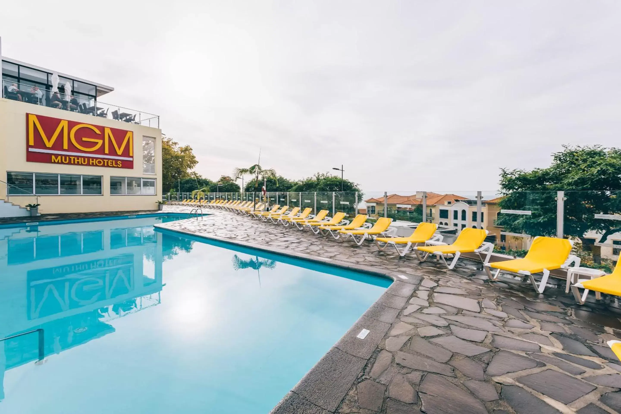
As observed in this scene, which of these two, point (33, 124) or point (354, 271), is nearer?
point (354, 271)

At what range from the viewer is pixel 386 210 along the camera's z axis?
8688 millimetres

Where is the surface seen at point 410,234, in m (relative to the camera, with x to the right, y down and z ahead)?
(2.69, 0.74, 7.57)

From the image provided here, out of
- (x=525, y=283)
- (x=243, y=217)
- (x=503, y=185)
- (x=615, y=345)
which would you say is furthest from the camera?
(x=243, y=217)

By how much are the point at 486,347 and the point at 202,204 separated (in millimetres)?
26467

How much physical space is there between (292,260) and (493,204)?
4.53 meters

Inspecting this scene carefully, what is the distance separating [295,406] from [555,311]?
3.31 meters

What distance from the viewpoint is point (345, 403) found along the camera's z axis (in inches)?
71.7

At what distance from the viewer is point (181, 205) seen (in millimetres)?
27297

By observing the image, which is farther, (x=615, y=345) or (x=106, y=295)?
(x=106, y=295)

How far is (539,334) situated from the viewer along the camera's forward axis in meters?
2.74

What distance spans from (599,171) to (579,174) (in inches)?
31.6

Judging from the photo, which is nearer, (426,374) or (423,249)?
(426,374)

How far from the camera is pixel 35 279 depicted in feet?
17.6

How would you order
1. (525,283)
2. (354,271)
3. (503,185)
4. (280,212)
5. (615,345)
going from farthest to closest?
(280,212)
(503,185)
(354,271)
(525,283)
(615,345)

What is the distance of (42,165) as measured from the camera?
14.6 m

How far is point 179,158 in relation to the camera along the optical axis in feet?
109

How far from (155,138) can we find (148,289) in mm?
17411

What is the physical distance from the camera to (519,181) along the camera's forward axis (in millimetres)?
10352

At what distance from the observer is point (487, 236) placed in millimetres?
5613

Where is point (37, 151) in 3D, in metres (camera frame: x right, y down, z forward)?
(-14.03, -2.85, 14.45)

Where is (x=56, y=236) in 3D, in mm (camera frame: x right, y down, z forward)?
(-8859, 1027, 9797)

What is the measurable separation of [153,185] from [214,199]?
6969mm
